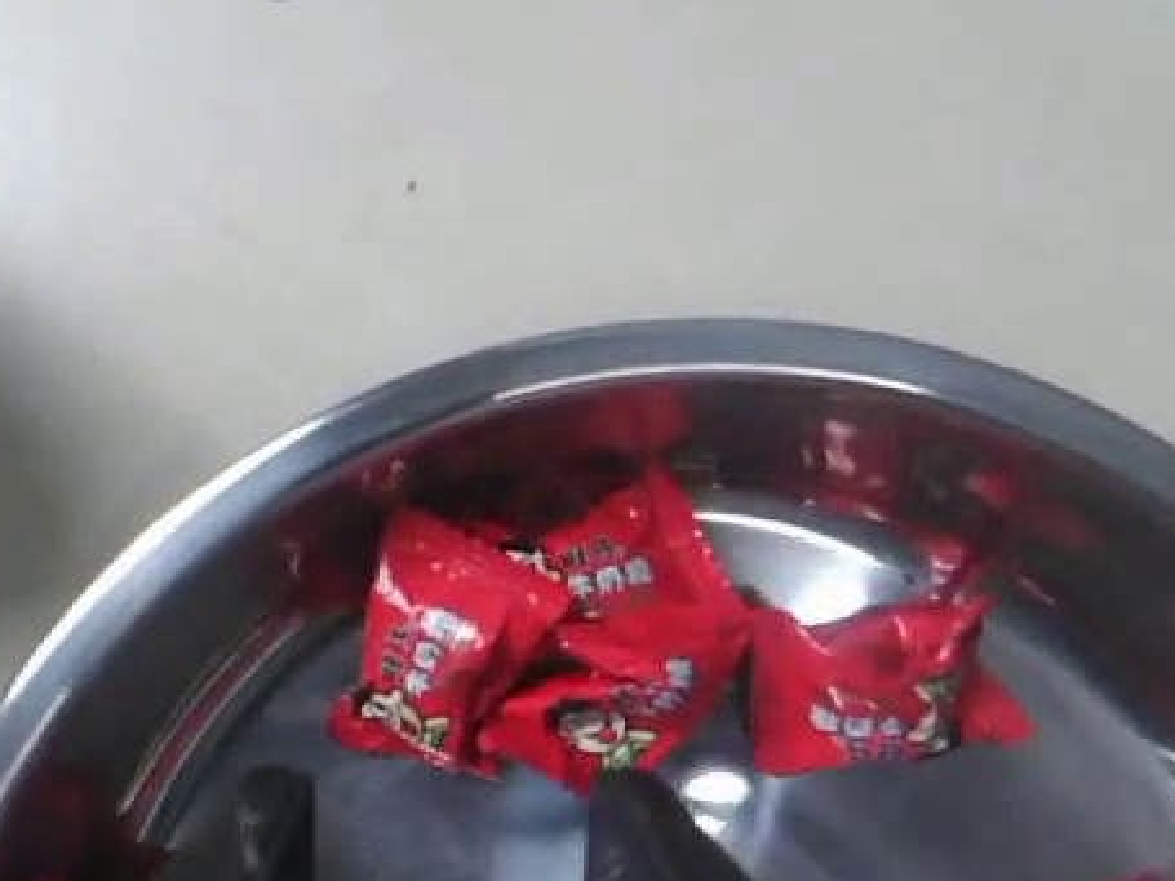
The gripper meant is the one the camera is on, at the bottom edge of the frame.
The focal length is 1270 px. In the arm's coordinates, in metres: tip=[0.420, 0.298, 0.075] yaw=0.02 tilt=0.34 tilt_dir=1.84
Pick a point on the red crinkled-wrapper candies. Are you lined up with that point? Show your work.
Red crinkled-wrapper candies: pixel (608, 636)
Going straight down, the gripper lands at: (489, 720)
Error right in the image ~ 0.017 m
Error up in the image ~ 0.014 m
Image right, in the arm's axes = (cos(yaw), sin(yaw)) = (cos(0.02), sin(0.02)) = (1.000, 0.020)
Image up, in the arm's axes = (-sin(yaw), cos(yaw)) = (-0.020, 1.000)
Move = error right * image right + error up * image up = 0.017 * (1.000, 0.020) + 0.014 * (-0.020, 1.000) = (0.017, 0.014) m
Goal = tip + move = (0.420, 0.298) + (0.017, 0.014) = (0.437, 0.312) m
Distance to move = sqrt(0.017**2 + 0.014**2) = 0.022 m
Lined up (within 0.02 m)? 0.022 >= 0.02, so no
